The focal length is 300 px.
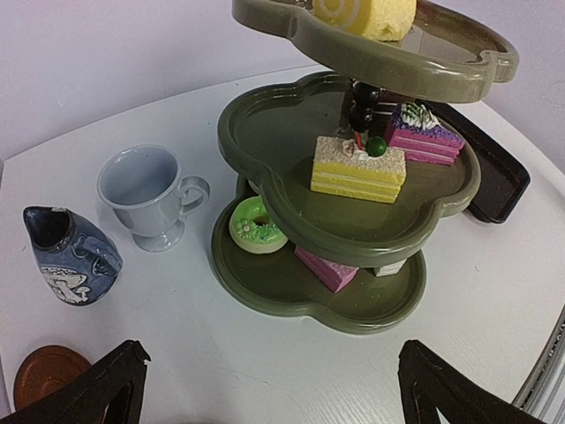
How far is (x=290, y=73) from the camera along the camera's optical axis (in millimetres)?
617

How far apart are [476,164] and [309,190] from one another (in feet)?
0.55

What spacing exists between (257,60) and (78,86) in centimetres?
36.7

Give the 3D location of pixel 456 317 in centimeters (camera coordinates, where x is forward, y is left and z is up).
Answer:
(29.3, -21.6, -13.0)

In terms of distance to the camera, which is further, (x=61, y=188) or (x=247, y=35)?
(x=247, y=35)

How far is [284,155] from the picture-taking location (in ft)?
0.80

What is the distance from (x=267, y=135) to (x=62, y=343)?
11.87 inches

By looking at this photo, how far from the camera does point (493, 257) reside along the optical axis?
1.144ft

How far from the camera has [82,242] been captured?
241mm

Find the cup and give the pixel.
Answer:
(150, 190)

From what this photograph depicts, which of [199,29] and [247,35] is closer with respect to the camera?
[199,29]

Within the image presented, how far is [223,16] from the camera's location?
47.9cm

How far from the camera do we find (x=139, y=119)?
0.48 metres

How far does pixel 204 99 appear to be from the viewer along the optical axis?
20.62 inches

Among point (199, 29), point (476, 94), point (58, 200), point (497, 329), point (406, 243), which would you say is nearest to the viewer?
point (476, 94)

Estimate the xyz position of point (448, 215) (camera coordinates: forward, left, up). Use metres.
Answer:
(0.209, -0.137, -0.006)

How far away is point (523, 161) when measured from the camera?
0.51 m

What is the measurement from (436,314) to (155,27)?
598 millimetres
